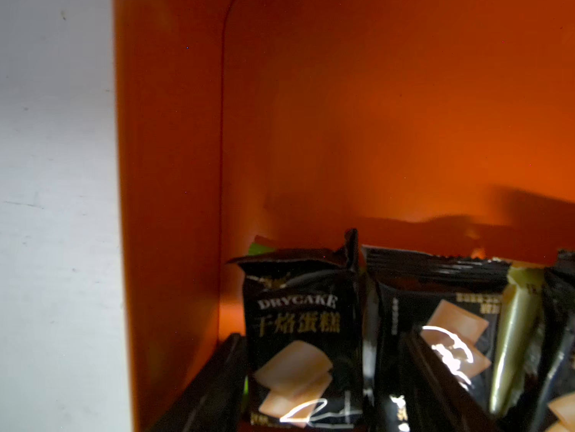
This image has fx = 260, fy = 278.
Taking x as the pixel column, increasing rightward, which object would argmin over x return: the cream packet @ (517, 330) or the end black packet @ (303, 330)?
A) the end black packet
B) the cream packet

A

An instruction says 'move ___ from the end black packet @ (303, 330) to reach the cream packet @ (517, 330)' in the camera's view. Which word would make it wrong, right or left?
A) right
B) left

B

